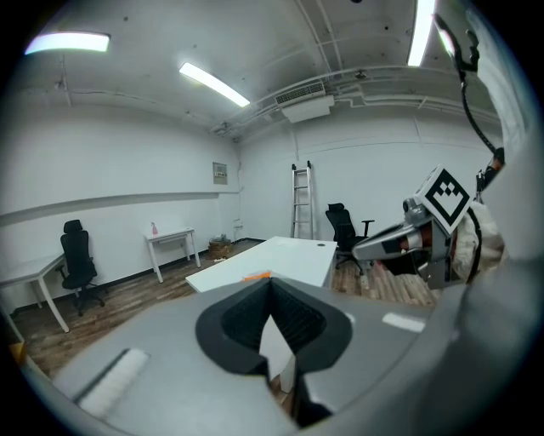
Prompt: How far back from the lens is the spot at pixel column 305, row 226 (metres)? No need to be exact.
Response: 2.44 m

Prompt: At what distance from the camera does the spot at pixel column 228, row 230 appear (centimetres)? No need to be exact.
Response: 296 cm

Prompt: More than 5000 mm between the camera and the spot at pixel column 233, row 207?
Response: no

